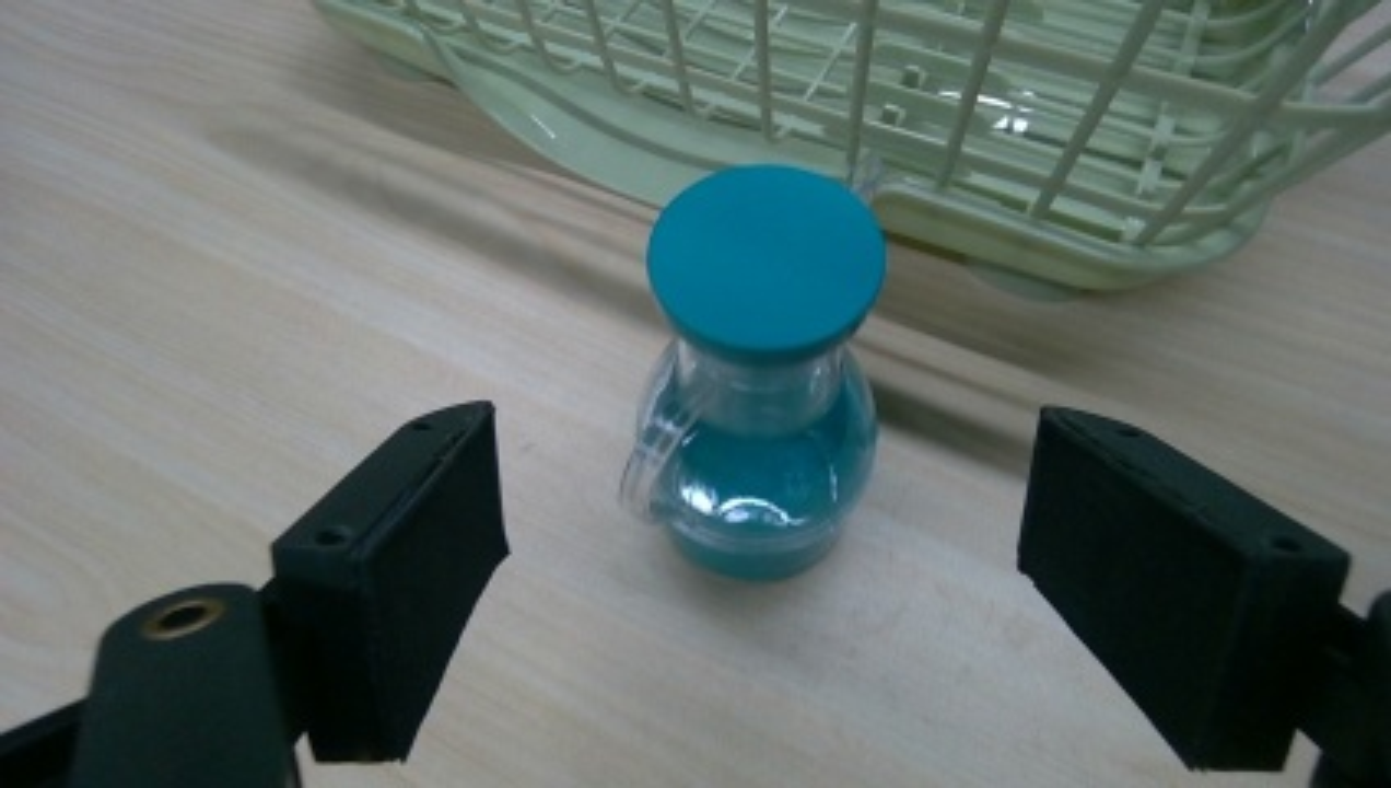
In the robot's view, is the blue lid at x=766, y=247 wider than 92 mm? Reply YES or NO.
=> NO
In the camera image, is the blue lid at x=766, y=247 up or down from the bottle at x=746, y=474?
=> Up
